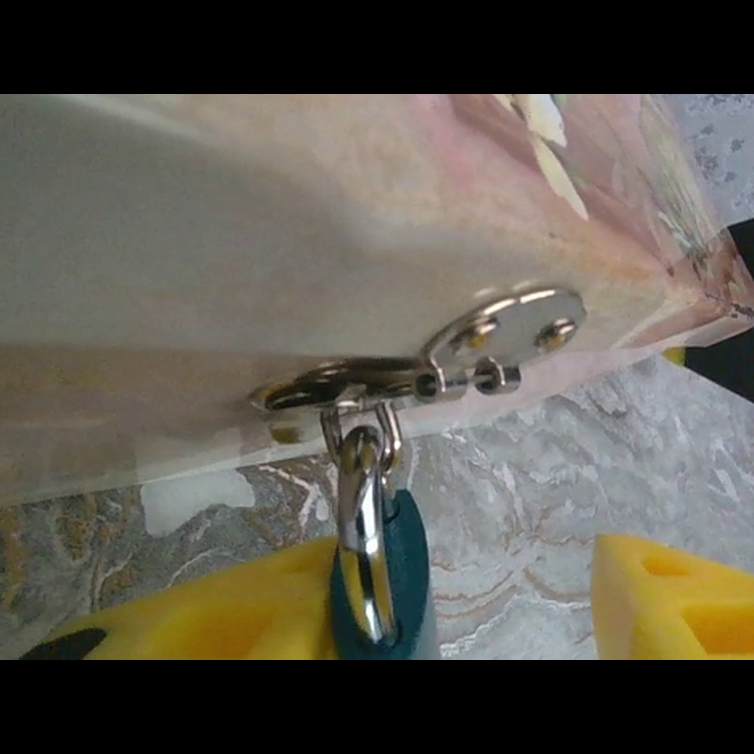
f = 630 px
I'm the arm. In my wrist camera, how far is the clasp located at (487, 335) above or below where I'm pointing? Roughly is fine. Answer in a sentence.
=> Nudge it 5 centimeters up.
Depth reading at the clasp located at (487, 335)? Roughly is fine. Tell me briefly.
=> Approximately 6 centimeters.
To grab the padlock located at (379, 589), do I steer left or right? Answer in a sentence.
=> For the padlock located at (379, 589), it's left.
